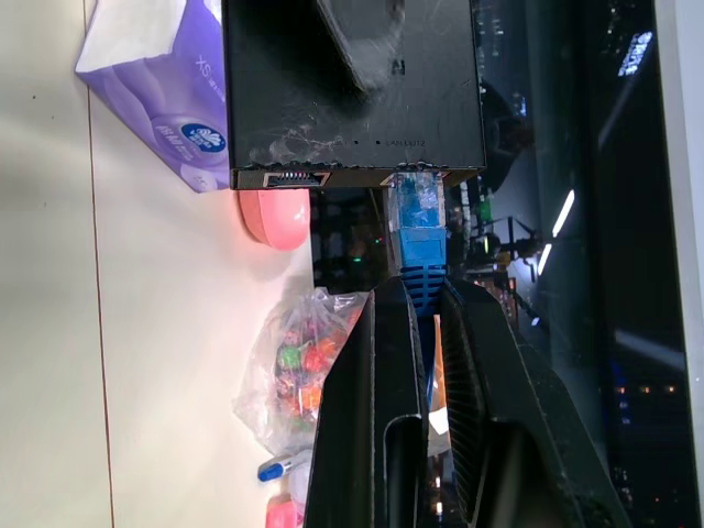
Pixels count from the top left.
1. Is the surface at (87, 436) less than 0.48 m from the camera? (yes/no)
yes
2. the surface at (18, 149) further than 0.15 m from cam
(yes/no)
yes
3. From this vantage point, how far off is the surface at (321, 149)?
0.095 m
4. Is the surface at (227, 74) farther from the camera than the surface at (297, 408)? (yes/no)
no
5. In this picture, how far from the camera is the surface at (257, 66)?
0.091 m
